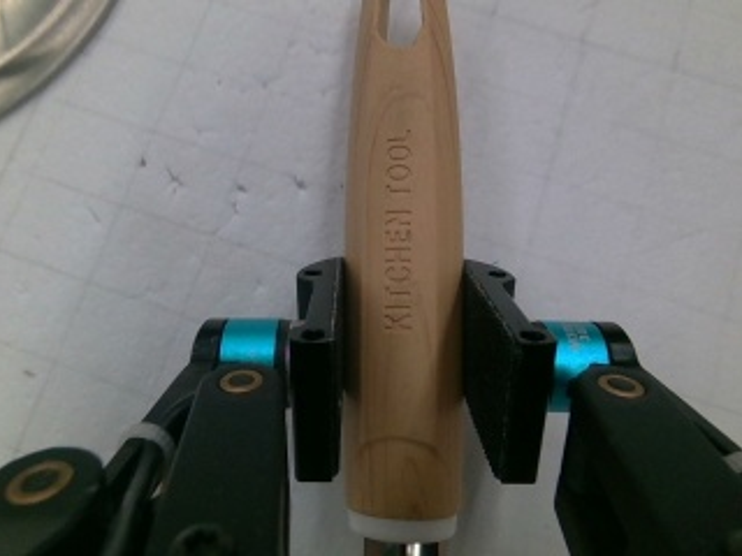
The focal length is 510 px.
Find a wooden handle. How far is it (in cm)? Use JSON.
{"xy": [402, 420], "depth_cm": 7.8}
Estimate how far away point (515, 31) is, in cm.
12.9
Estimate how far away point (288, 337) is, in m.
0.075
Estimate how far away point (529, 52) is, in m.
0.128
